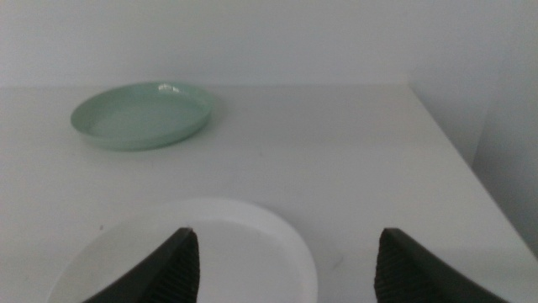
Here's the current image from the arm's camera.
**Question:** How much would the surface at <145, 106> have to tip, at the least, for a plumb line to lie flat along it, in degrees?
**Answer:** 89 degrees

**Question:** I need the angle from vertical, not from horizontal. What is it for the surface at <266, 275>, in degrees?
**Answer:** 89 degrees

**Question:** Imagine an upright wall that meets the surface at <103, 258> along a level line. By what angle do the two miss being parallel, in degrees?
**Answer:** 63 degrees

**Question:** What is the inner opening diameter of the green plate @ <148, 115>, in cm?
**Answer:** 18 centimeters

